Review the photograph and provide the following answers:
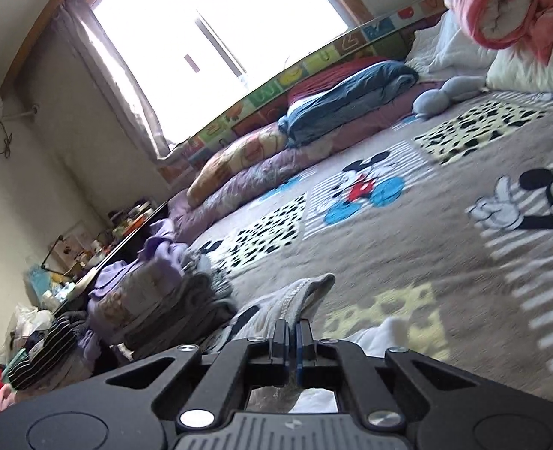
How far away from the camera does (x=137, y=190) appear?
79.91 inches

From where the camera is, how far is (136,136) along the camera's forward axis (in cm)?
170.0

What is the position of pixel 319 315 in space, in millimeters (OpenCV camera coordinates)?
(57, 120, 412)

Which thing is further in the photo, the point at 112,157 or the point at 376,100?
the point at 112,157

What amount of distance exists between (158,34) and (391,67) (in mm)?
1431

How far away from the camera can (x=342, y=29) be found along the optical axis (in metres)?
1.51

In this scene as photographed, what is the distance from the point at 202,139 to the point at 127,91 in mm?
574

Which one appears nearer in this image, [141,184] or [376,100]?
[376,100]

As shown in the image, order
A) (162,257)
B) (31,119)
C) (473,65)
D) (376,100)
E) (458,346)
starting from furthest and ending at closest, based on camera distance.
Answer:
(31,119), (376,100), (473,65), (162,257), (458,346)

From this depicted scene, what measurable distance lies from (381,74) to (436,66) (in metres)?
0.22

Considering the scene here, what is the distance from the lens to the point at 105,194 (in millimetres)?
2104

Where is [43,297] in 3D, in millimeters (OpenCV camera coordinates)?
(-1350, 378, 1441)

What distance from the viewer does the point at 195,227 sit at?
1.50 meters

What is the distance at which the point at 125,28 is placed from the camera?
1642 mm

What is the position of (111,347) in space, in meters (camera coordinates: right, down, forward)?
(-0.334, 0.236, 0.541)

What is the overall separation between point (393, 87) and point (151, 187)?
5.221 feet

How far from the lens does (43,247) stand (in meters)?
1.71

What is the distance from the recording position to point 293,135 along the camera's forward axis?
49.04 inches

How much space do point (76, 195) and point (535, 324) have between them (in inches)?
103.61

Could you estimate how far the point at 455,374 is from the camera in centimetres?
6.5

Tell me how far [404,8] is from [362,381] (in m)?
1.77

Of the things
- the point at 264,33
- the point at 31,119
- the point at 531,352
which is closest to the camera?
the point at 531,352
